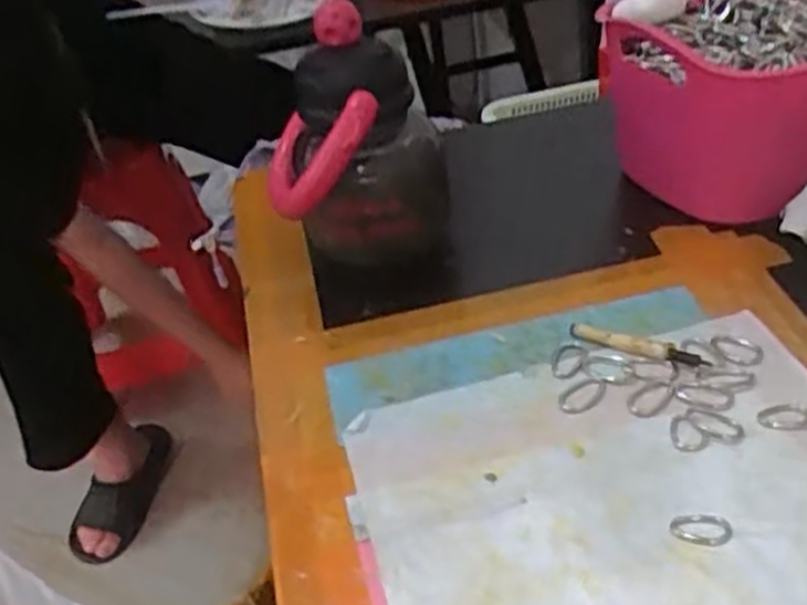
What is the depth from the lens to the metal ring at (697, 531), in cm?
42.9
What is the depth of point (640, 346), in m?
0.535
